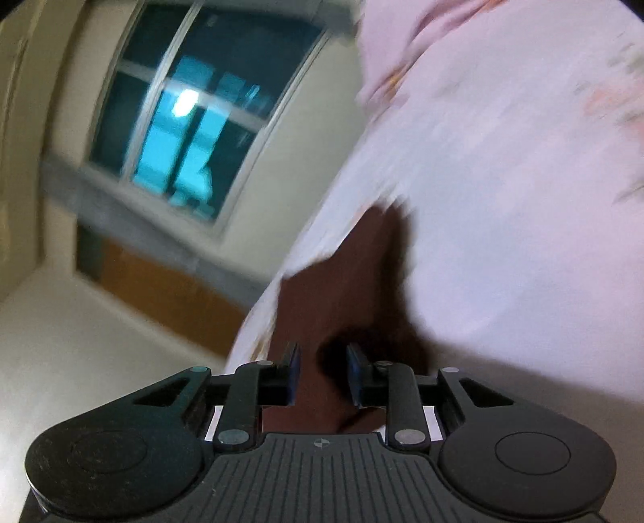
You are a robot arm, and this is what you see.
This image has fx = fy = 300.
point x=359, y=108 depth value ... 1.5 m
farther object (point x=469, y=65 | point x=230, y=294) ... Point x=230, y=294
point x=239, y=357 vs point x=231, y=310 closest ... Point x=239, y=357
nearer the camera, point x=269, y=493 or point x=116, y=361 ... Point x=269, y=493
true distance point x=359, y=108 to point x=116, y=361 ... 2.6 m
